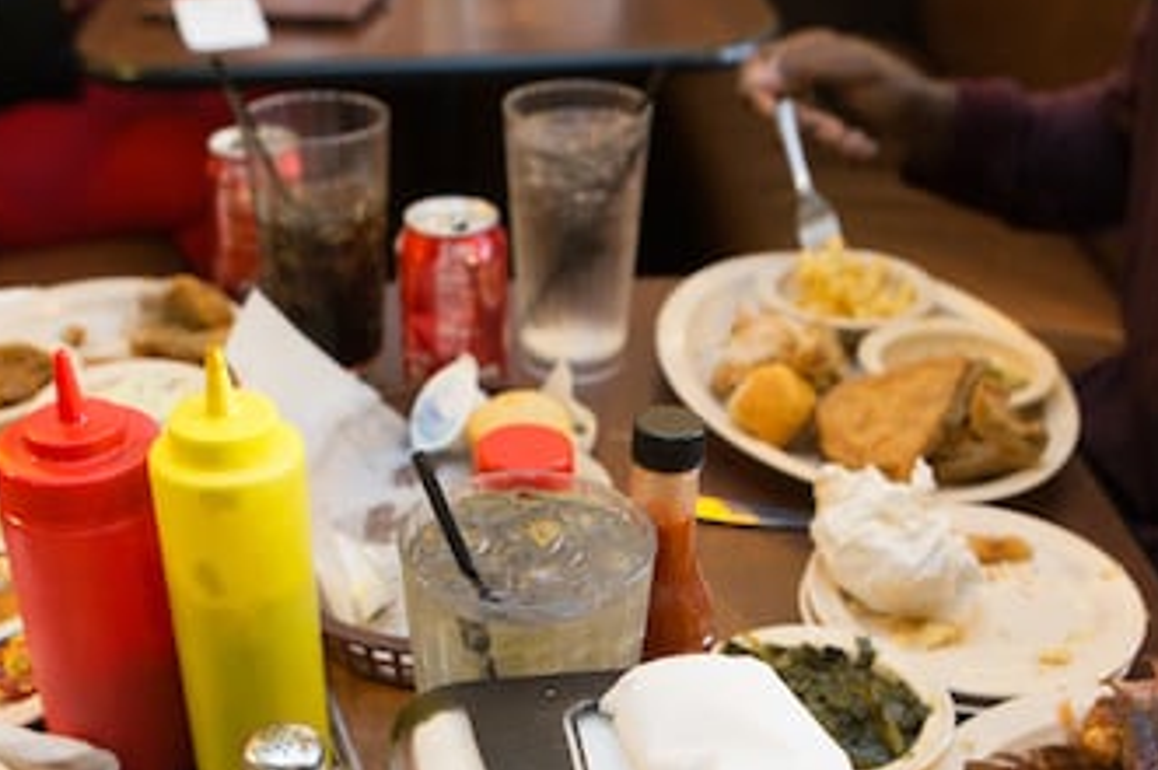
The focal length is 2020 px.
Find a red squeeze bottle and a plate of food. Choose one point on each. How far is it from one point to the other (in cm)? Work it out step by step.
Red squeeze bottle: pixel (92, 579), depth ≈ 76.6 cm
Plate of food: pixel (869, 407), depth ≈ 107.2 cm
Difference in the image plane ≈ 36.3 cm
Depth difference = 107.2 - 76.6 = 30.6 cm
Straight-line distance = √(difference in the image plane² + depth difference²) = √(36.3² + 30.6²) = 47.5 cm
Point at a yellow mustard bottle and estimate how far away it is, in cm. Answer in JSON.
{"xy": [239, 575], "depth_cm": 74.6}
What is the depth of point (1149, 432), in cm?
126.2
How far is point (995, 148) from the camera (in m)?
1.467
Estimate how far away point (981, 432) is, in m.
1.051
